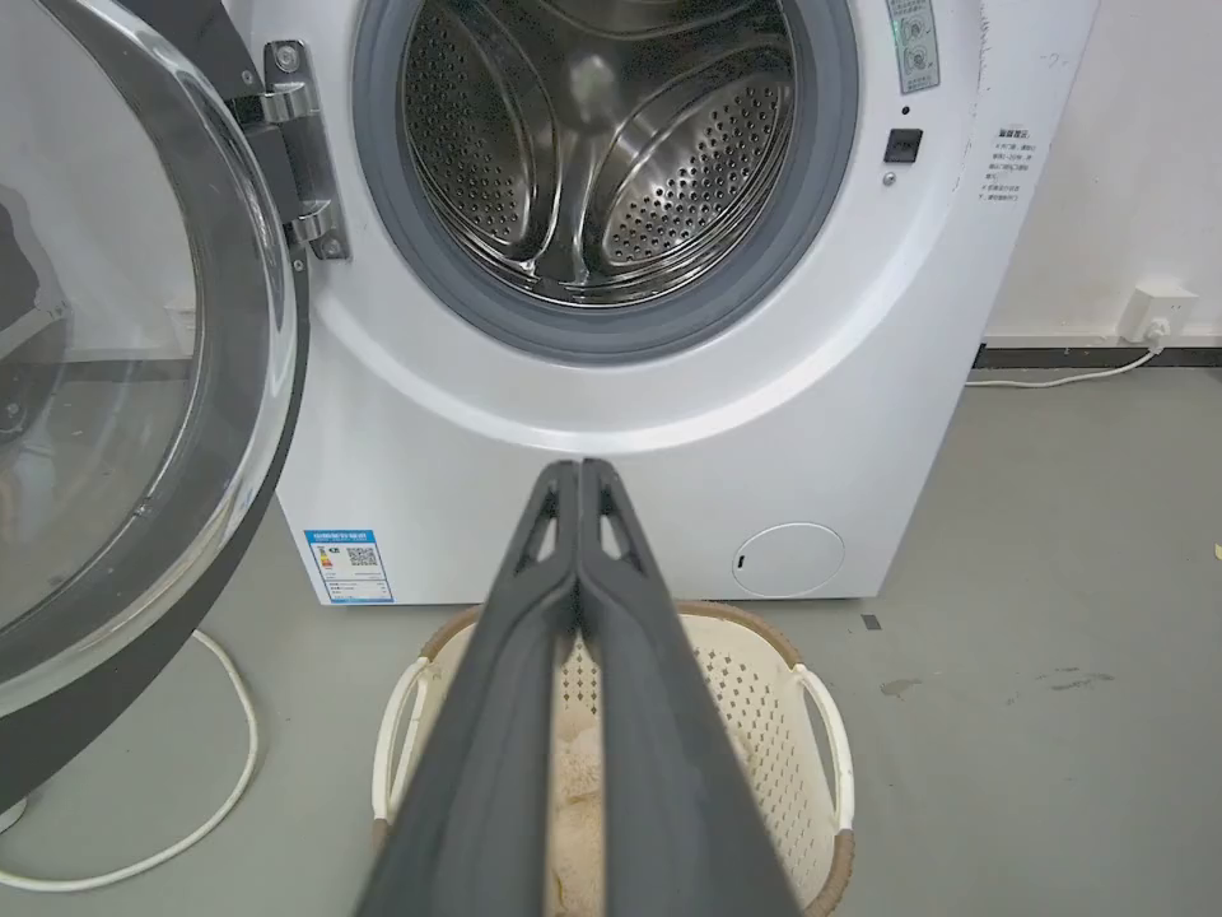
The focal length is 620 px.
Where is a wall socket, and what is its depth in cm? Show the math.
Location: (1157, 303)
Endpoints: (1142, 343), (1171, 282)
Size in pixels = √((1171 - 1142)² + (343 - 282)²) = 68 px
Physical size ≈ 11.1 cm
Depth = focal length · physical size / size in pixels = 620 · 11.1 / 68 = 101.2 cm
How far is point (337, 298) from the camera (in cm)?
48.0
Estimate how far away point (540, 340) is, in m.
0.507
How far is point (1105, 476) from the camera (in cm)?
86.9
